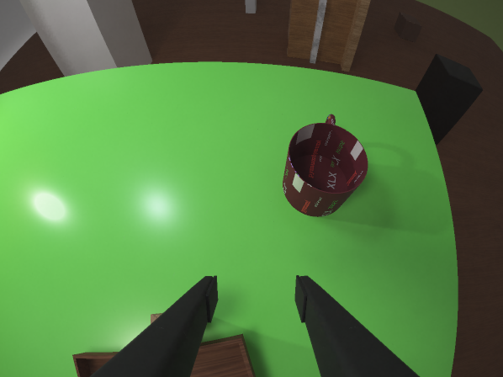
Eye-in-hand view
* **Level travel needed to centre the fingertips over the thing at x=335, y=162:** 16.3 centimetres
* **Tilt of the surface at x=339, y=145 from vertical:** 1°
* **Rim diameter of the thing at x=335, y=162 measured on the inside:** 9.2 centimetres
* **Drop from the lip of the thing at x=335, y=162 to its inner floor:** 6.8 centimetres
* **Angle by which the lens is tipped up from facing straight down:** 25°
